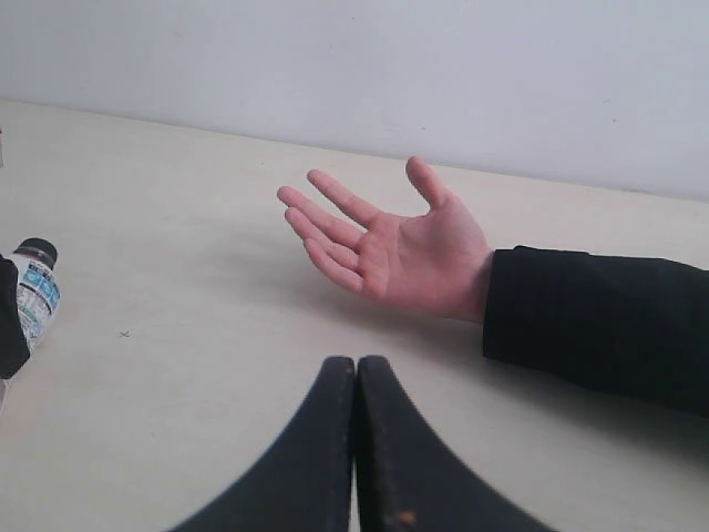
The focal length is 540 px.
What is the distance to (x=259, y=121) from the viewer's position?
74.2cm

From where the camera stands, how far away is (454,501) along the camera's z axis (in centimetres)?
6.7

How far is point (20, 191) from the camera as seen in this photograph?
0.619 meters

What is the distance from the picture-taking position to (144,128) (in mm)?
767

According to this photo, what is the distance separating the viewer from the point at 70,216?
578 mm

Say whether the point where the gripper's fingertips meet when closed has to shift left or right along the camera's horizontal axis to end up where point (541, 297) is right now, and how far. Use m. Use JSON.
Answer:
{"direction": "right", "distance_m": 0.118}

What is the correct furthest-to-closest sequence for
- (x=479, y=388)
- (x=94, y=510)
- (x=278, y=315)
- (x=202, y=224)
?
(x=202, y=224)
(x=278, y=315)
(x=479, y=388)
(x=94, y=510)

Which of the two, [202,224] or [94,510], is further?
[202,224]

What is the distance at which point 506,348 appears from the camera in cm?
37.0

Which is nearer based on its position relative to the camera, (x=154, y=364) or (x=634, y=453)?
(x=634, y=453)

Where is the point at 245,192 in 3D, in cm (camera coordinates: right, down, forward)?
(-12.4, -6.0, 63.1)

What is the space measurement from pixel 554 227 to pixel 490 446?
0.296 meters

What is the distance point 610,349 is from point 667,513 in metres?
0.105

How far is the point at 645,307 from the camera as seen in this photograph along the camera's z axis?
32.3 centimetres

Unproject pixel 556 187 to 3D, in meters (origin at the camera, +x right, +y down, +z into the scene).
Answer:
(0.243, -0.068, 0.655)

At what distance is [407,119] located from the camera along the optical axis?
68.1 cm

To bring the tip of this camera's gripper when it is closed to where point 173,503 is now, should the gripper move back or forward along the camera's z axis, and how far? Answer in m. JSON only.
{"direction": "forward", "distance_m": 0.208}

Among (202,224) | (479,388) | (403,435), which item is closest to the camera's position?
(403,435)

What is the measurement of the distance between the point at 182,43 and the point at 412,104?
30.7cm

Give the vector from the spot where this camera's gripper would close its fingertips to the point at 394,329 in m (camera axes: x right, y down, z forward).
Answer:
(0.033, 0.037, 0.333)

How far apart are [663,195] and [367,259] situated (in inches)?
17.01

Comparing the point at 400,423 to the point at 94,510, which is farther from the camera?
the point at 94,510

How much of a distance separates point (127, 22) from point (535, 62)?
0.509m

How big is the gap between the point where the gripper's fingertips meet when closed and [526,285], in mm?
260

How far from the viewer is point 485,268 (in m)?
0.377

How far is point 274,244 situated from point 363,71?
25.4cm

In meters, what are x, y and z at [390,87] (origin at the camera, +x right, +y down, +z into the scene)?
(0.045, -0.191, 0.662)
